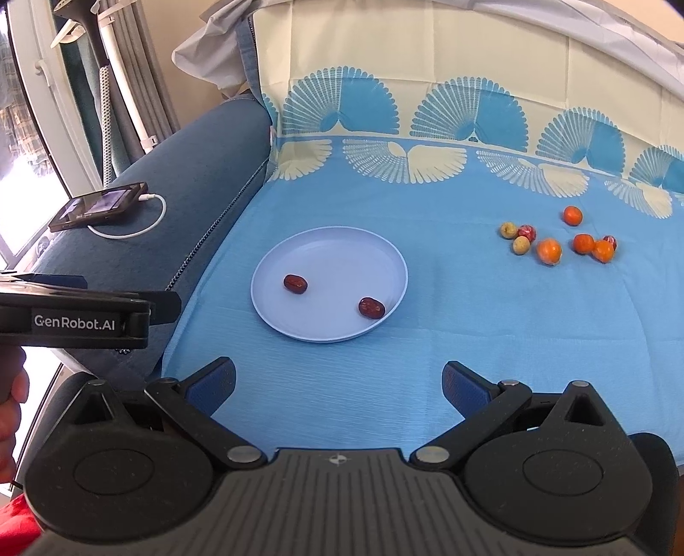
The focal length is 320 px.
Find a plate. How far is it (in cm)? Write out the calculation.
Pixel: (345, 265)
Edges: (251, 284), (407, 284)
Size in the image = 407 - 251 = 156 px
Physical size ≈ 19.7 cm
Distance from the camera = focal length × physical size / size in the image = 320 × 19.7 / 156 = 40.4 cm
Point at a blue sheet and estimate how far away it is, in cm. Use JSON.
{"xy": [485, 307], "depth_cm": 36.9}
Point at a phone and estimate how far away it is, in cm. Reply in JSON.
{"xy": [91, 209], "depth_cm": 32.5}
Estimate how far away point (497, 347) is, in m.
0.329
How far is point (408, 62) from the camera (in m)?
0.546
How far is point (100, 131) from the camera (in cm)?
66.4
